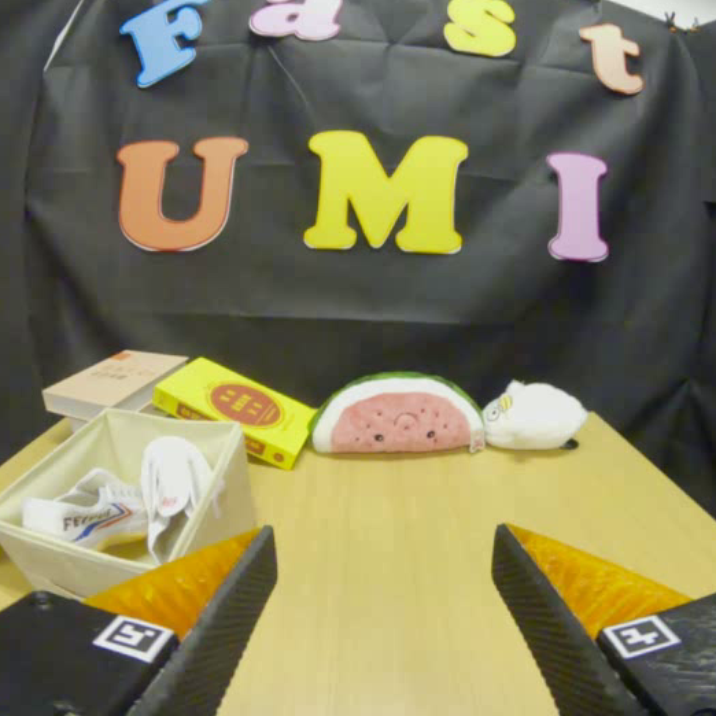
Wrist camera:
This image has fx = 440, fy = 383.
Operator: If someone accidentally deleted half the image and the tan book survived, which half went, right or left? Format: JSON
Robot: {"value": "right"}
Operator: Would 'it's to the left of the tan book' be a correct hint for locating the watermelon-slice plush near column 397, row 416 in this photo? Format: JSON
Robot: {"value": "no"}
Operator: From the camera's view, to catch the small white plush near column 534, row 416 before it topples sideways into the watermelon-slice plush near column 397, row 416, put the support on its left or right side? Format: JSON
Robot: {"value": "left"}
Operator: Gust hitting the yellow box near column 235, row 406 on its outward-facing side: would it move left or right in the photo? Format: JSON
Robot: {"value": "right"}
